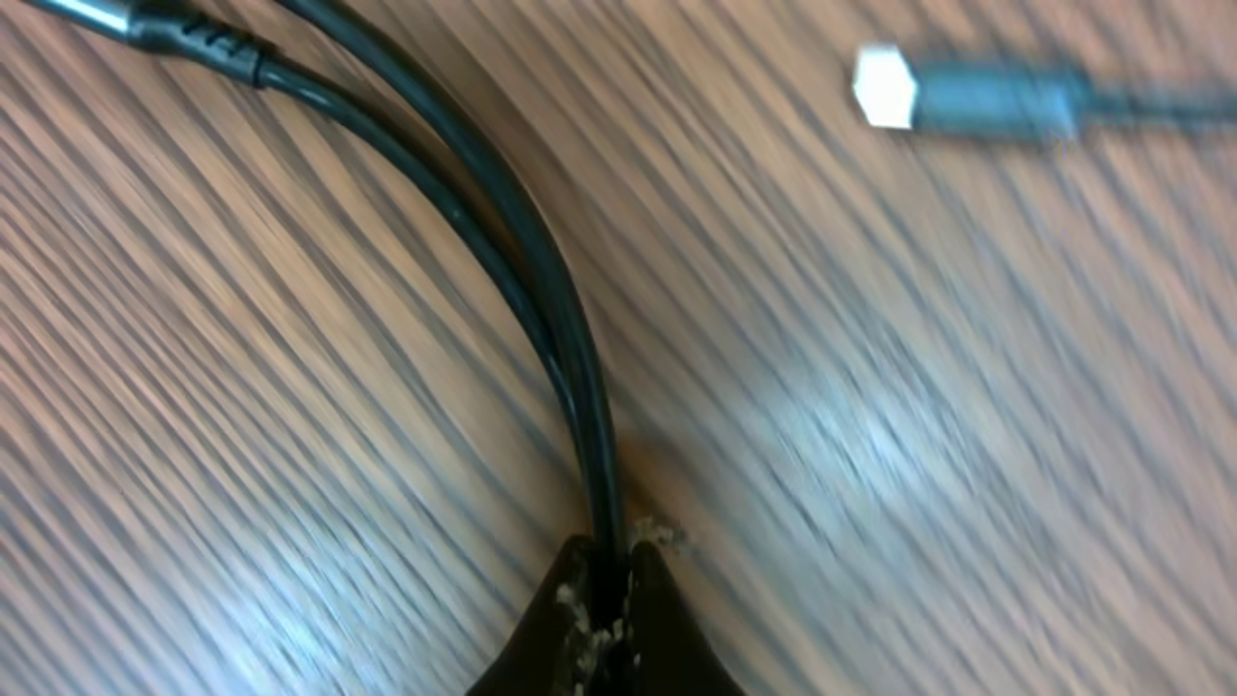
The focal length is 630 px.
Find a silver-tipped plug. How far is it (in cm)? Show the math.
Pixel: (886, 87)
Edge pixels: (885, 45), (885, 126)
Apparent size = 126 − 45 = 81 px
Real size ≈ 1.3 cm
Depth = focal length × real size ÷ apparent size = 630 × 1.3 ÷ 81 = 10.1 cm
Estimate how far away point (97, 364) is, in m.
0.096
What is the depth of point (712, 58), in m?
0.096
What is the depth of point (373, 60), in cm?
8.7
